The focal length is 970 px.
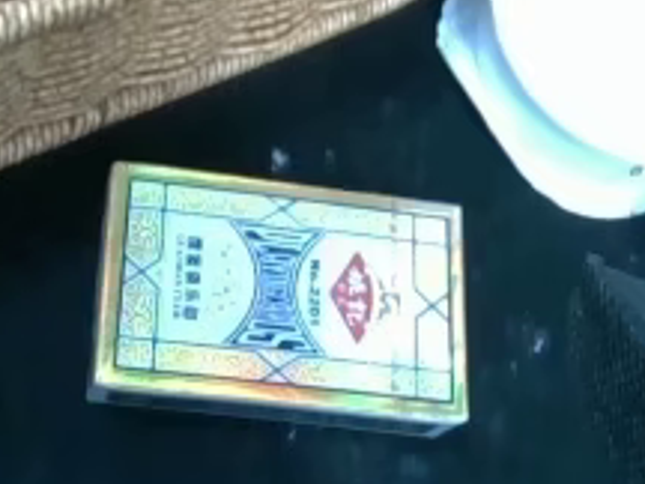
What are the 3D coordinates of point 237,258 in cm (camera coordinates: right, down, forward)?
(-2.3, 0.4, 25.1)

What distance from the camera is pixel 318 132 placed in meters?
0.294

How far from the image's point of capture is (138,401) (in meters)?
0.239

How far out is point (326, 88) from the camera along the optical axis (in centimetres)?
30.1

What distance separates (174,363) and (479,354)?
0.090 meters

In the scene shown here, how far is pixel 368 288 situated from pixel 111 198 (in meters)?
0.071

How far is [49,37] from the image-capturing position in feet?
0.712

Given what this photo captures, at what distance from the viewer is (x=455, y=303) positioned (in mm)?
264

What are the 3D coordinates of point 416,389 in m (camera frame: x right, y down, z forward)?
(0.023, 0.038, 0.251)

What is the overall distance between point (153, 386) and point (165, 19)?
0.300 ft

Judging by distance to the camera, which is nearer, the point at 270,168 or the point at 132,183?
the point at 132,183

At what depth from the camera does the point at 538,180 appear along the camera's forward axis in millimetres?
305

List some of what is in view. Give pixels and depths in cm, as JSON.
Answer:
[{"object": "beige box", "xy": [282, 297], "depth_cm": 25.1}, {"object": "white tub", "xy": [640, 25], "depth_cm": 29.4}]

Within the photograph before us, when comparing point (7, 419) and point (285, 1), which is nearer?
point (7, 419)

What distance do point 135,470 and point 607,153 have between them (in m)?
0.153

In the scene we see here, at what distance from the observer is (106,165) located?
0.270 metres

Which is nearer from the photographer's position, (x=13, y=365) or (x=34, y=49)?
(x=34, y=49)

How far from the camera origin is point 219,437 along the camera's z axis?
0.249 metres
